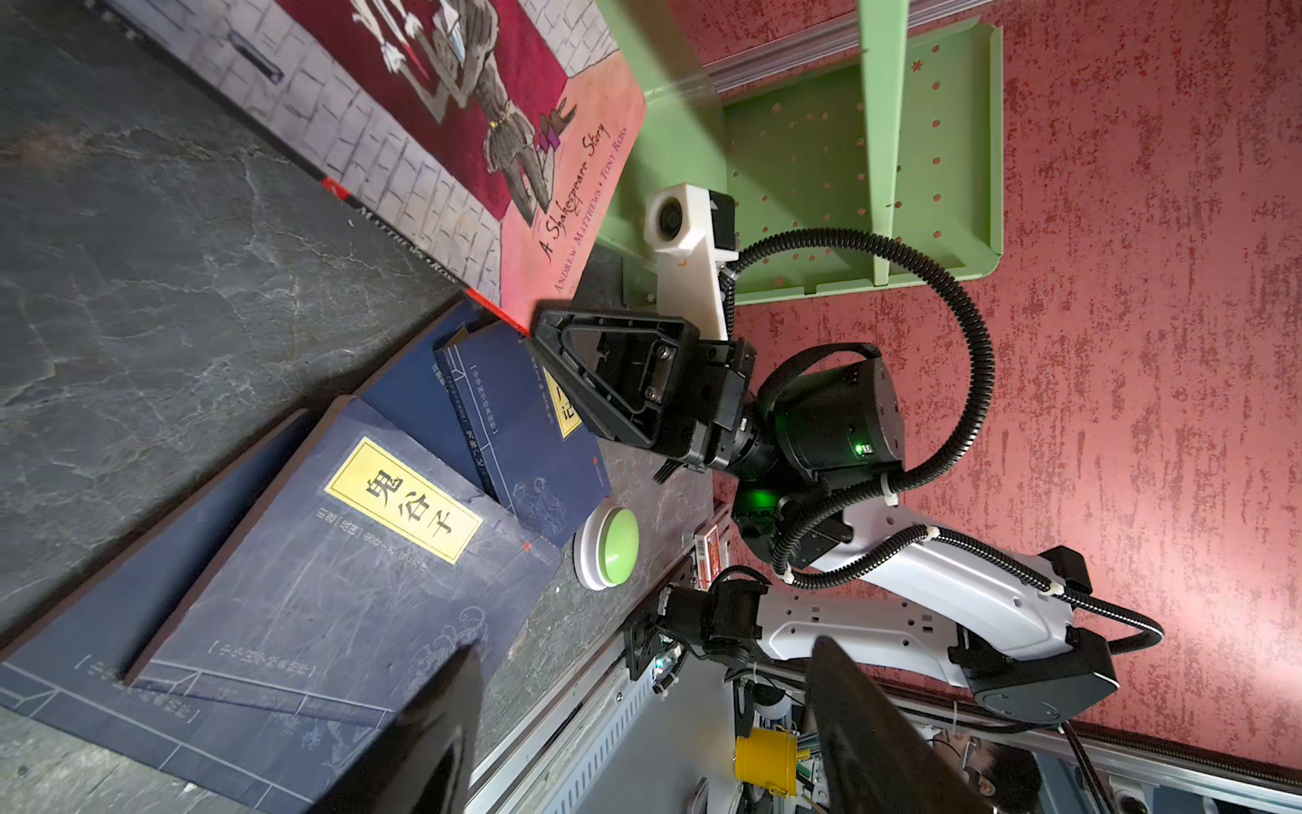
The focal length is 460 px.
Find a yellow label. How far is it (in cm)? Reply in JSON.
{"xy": [373, 481], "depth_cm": 24.2}
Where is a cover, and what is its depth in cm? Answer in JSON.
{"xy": [268, 758], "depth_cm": 21.4}
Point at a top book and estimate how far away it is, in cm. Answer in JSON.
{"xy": [463, 114], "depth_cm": 16.4}
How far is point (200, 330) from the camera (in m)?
0.20
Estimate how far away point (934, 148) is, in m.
0.40
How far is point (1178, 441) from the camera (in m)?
0.60
